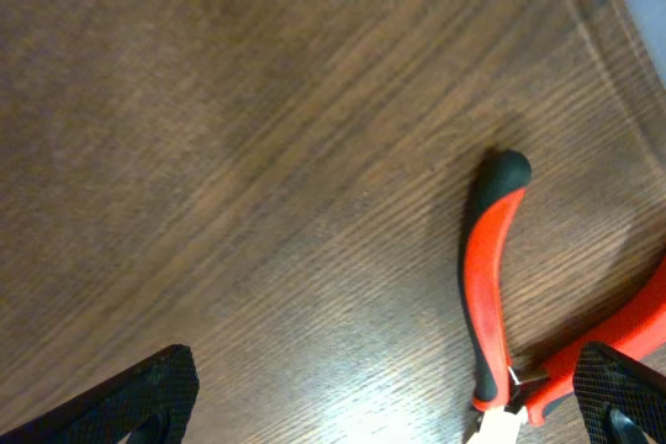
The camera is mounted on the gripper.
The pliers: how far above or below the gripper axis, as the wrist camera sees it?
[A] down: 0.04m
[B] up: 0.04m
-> [A] down: 0.04m
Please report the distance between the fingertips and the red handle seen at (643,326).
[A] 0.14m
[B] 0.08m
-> [B] 0.08m
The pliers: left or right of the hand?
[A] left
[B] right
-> [B] right
